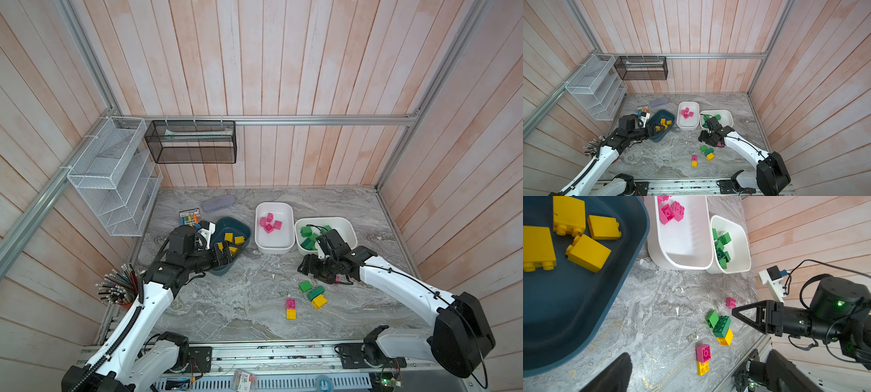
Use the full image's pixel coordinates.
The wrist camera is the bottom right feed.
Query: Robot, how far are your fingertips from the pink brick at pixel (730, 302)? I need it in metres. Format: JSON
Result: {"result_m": 0.404}
